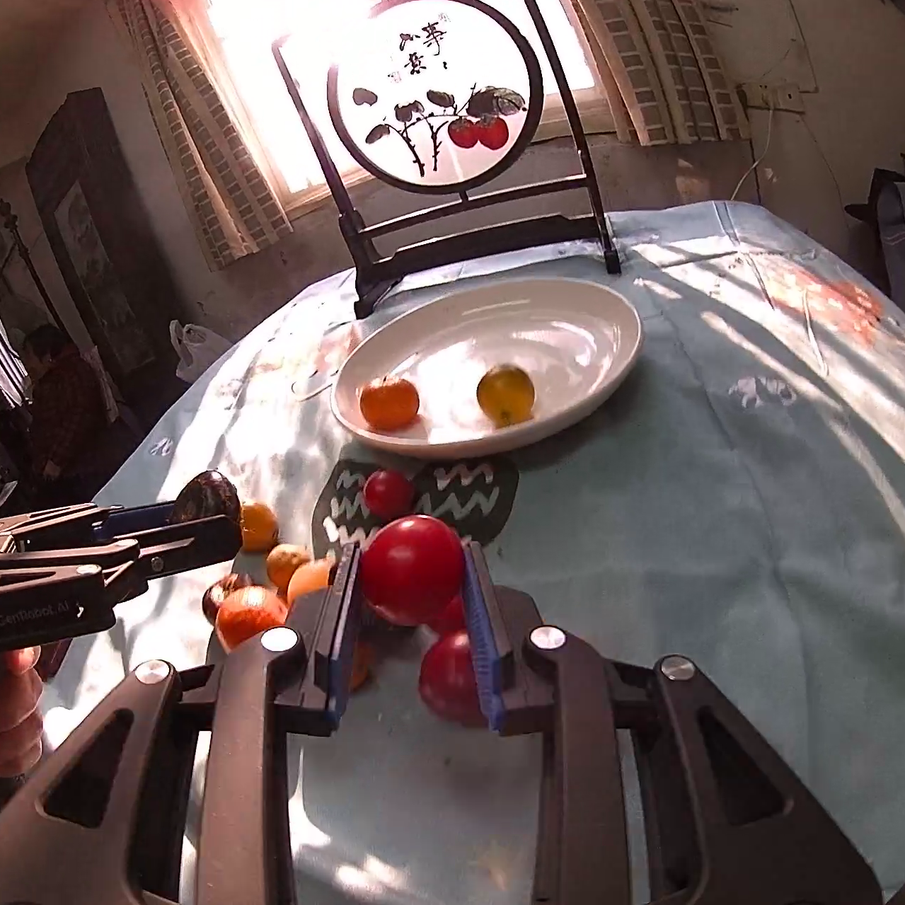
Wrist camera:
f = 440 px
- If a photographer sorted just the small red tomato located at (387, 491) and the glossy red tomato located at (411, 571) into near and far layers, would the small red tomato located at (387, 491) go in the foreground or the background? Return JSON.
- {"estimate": "the background"}
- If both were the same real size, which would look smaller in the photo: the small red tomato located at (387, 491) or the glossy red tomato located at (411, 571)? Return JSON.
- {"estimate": "the small red tomato"}
